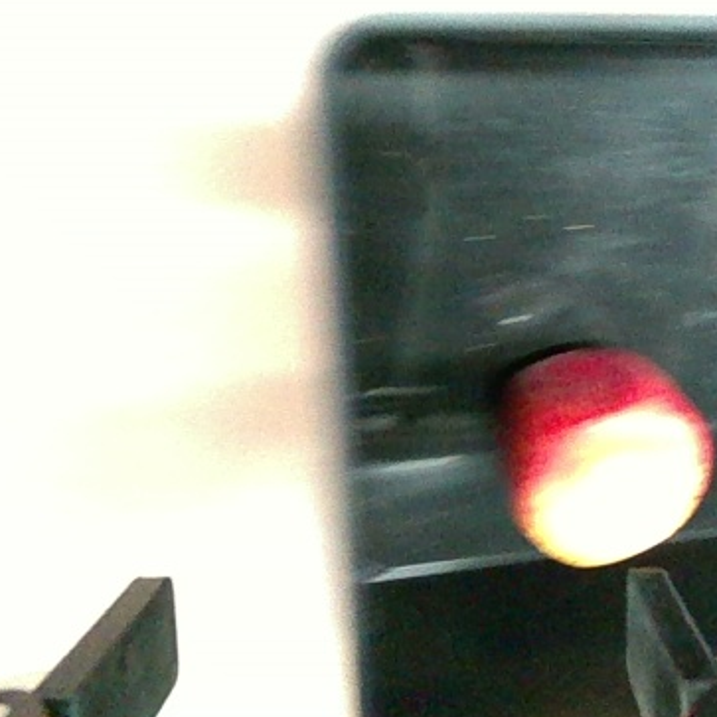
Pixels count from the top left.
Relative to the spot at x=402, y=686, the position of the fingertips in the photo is higher.
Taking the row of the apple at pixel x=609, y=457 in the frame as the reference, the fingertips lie below it.
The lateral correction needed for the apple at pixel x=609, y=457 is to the right.
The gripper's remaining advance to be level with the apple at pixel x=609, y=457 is 3.6 inches.
